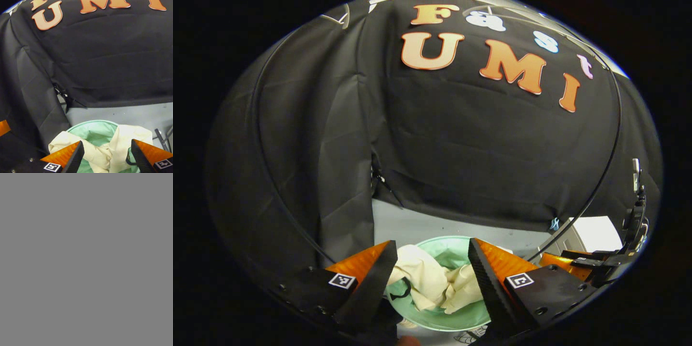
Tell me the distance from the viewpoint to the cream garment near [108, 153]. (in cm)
35.6
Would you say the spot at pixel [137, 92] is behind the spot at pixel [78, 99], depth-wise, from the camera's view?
No.
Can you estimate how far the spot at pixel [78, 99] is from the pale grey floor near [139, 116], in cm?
69.4
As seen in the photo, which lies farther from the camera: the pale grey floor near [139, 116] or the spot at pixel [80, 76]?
spot at pixel [80, 76]
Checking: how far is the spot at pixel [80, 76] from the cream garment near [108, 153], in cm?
79.2
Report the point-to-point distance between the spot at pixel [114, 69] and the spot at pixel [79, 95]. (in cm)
52.3
